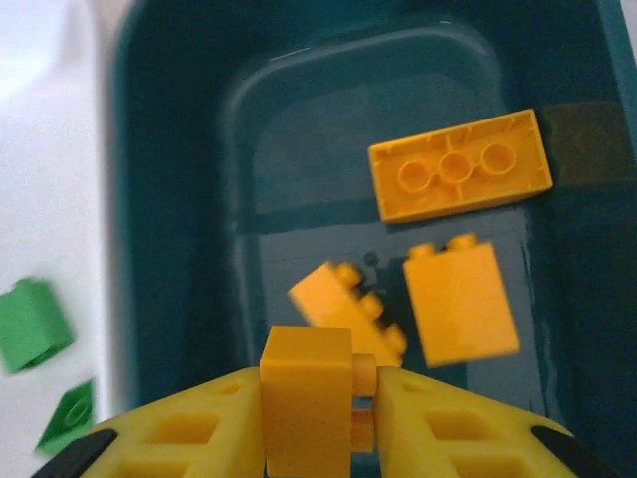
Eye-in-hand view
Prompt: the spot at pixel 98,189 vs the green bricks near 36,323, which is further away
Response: The green bricks near 36,323.

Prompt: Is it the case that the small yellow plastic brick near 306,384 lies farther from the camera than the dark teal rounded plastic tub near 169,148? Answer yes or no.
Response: No.

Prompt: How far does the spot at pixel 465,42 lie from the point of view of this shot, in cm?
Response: Approximately 17.4 cm.

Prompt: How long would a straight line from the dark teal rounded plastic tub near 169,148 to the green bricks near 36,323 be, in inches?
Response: Approximately 4.8 in.

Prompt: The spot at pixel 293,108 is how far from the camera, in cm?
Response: Approximately 19.5 cm.

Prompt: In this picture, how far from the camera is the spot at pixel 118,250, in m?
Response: Approximately 0.137 m.

